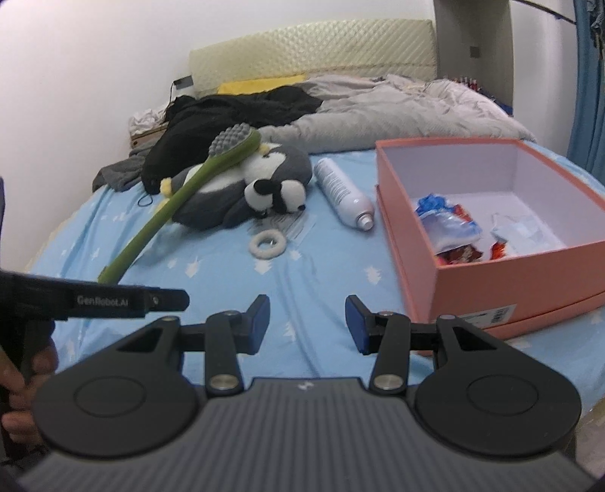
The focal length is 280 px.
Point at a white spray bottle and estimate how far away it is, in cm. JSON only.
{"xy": [354, 207], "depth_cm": 43.8}
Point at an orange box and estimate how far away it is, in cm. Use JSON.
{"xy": [515, 296], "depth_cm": 19.6}
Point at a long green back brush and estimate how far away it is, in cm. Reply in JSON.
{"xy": [238, 142], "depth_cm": 49.9}
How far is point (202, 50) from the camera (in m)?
1.680
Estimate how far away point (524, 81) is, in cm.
124.8
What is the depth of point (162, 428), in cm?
3.8
